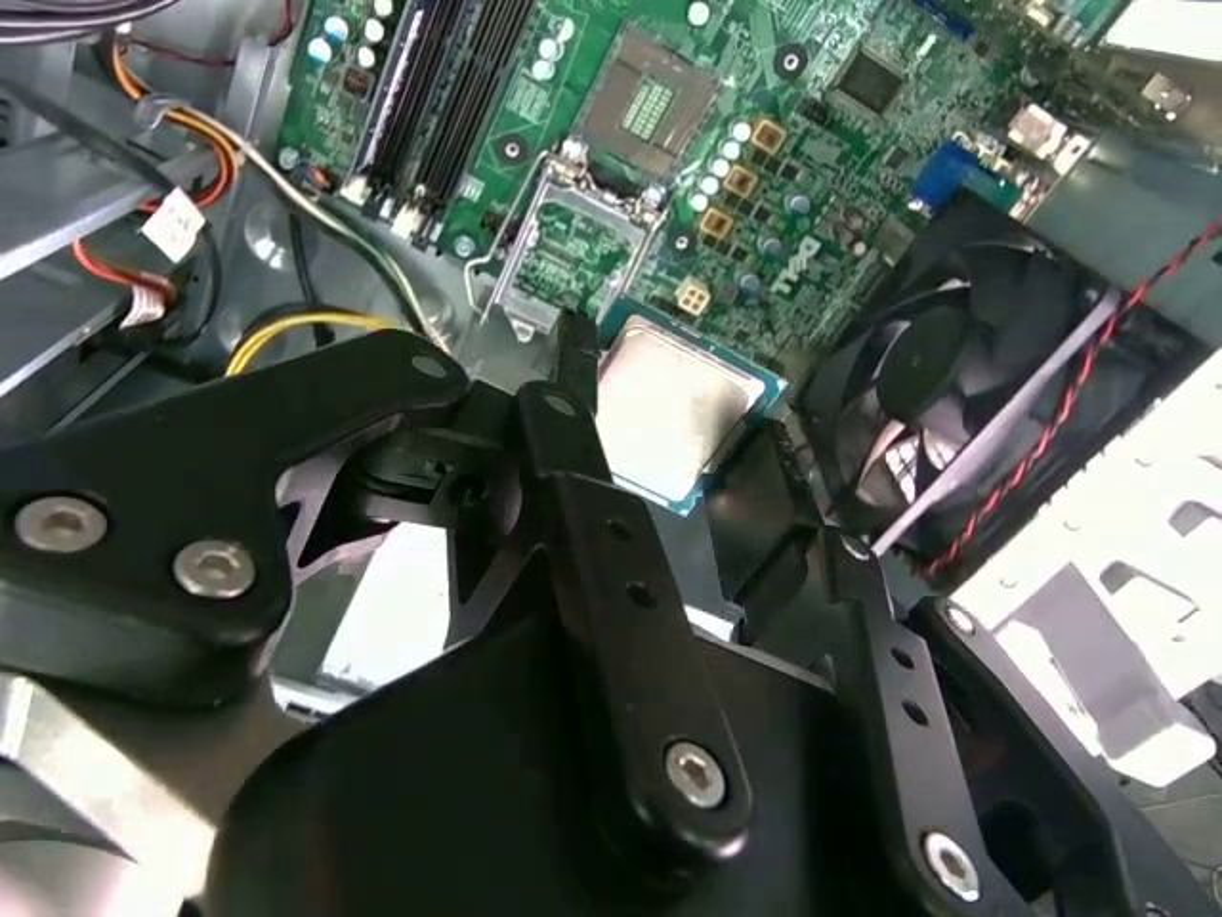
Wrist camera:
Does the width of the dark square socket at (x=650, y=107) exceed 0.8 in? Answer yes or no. yes
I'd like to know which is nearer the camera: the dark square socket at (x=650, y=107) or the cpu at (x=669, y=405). cpu
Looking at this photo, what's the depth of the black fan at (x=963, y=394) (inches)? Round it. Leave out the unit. 8
